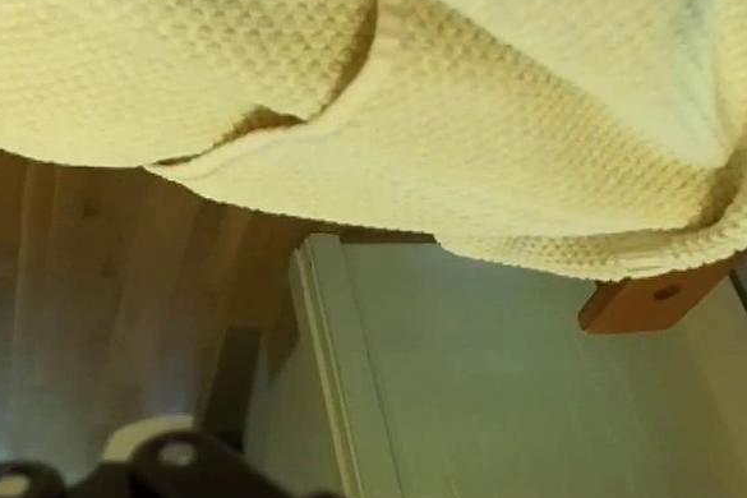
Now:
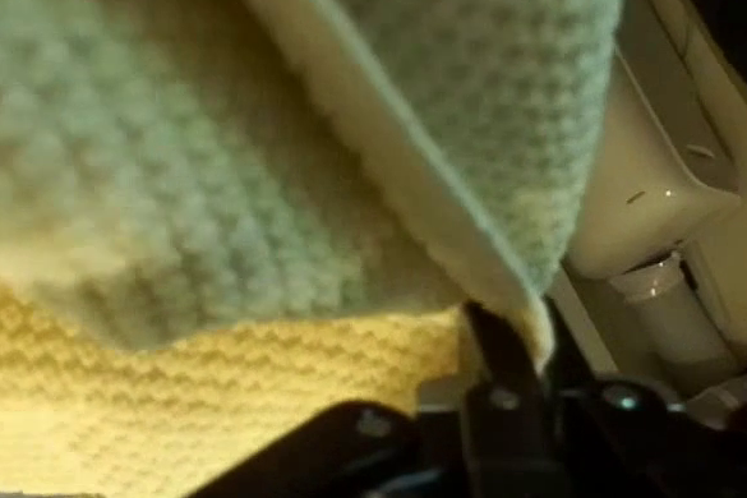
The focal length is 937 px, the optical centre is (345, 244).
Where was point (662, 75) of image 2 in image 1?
out of view
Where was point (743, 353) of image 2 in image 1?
out of view
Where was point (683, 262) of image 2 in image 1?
out of view
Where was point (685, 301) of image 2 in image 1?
out of view
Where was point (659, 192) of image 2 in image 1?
out of view
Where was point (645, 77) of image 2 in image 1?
out of view
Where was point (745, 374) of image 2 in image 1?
out of view
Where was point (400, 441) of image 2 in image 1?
on the gripper
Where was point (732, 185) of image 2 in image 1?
out of view
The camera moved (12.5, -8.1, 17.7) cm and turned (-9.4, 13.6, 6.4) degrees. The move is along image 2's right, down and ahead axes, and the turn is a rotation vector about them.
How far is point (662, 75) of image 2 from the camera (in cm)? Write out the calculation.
Same point in image 1: out of view, so can't triangulate
Depth by eye ≈ 216.5 cm
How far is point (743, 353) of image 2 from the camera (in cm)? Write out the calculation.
Same point in image 1: out of view, so can't triangulate
Depth by eye ≈ 212.5 cm
